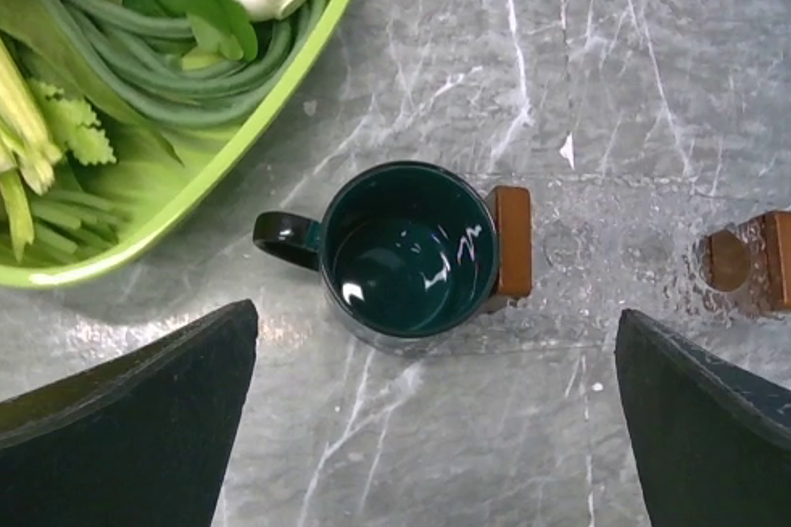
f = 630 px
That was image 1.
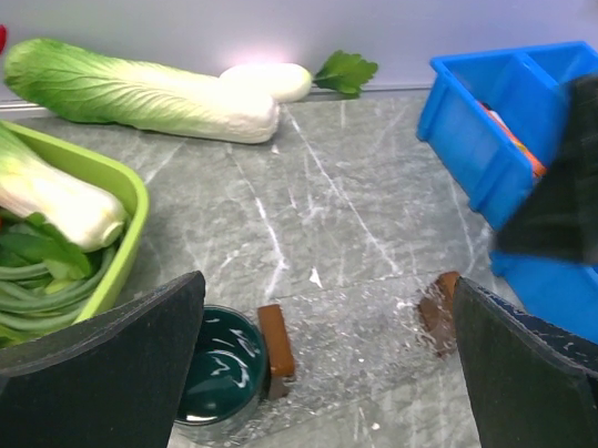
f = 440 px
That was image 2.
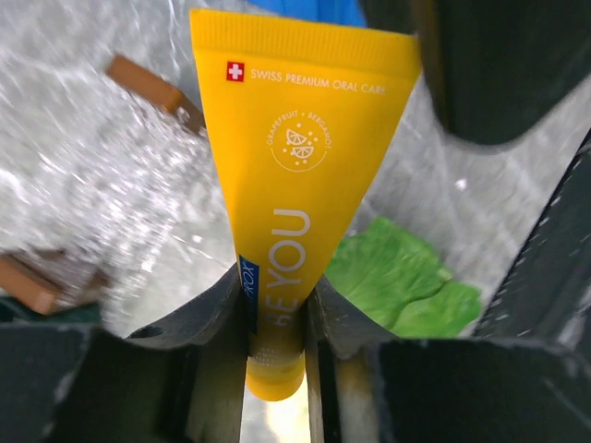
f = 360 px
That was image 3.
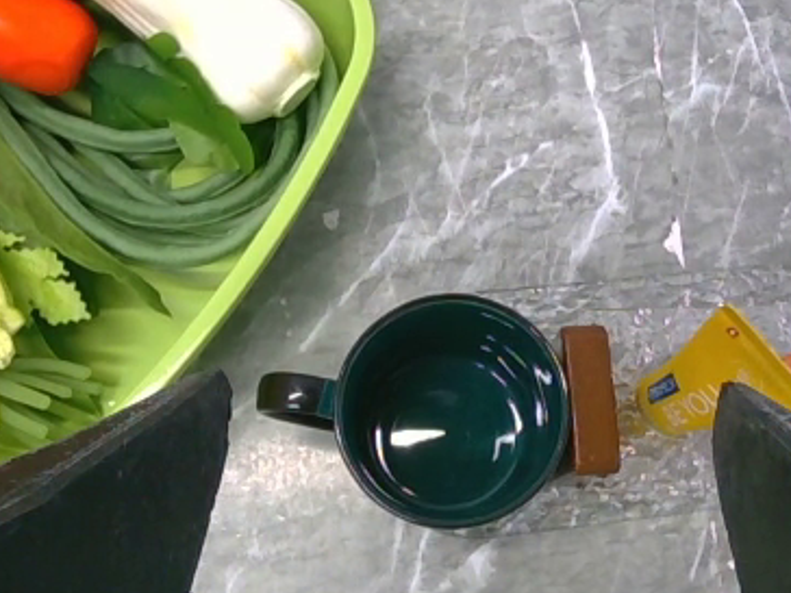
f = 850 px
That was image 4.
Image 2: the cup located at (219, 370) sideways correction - Left 10.6 centimeters.
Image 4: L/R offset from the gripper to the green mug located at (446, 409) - Left 2.2 centimeters.
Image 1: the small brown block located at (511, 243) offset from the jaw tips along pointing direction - 12.7 centimeters.
